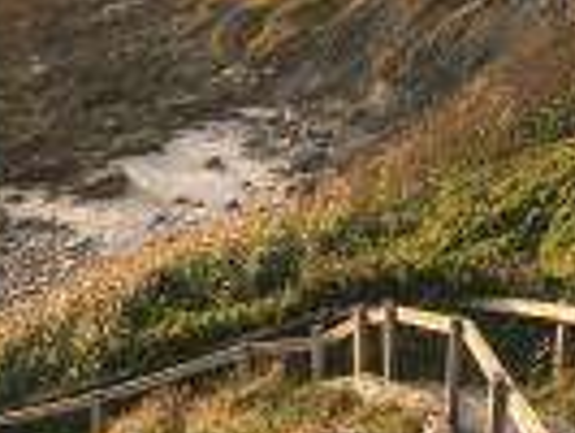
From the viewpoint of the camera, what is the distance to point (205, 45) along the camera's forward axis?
159 ft

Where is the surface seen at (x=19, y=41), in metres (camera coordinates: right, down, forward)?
(-9.98, -6.49, 52.28)

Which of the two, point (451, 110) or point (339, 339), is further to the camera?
point (451, 110)

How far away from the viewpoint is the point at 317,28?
45496 mm

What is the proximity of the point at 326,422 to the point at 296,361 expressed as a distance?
317 centimetres

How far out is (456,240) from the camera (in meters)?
17.7

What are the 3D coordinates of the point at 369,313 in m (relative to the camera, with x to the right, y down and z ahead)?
(0.76, 0.93, 14.01)

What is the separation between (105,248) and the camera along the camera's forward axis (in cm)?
3096

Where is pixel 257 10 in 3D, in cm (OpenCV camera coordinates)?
(-111, -703, 4903)

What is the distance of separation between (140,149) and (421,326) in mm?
25098

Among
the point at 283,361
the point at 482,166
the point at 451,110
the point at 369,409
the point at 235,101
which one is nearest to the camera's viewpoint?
the point at 369,409

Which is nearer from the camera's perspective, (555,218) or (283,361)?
(283,361)

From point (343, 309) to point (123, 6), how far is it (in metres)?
42.5

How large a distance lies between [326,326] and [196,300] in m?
2.25

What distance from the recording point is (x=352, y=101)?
4035 centimetres

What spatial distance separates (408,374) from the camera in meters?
14.0

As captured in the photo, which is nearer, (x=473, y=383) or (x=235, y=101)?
(x=473, y=383)

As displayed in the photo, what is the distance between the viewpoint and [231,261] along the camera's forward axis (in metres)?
18.4

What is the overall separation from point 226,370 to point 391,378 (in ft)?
10.4

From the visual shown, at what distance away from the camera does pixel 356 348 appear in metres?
13.8

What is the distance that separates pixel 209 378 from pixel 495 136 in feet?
26.4

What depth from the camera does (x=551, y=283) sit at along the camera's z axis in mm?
15319

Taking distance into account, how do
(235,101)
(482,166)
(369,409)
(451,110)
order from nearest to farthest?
(369,409)
(482,166)
(451,110)
(235,101)
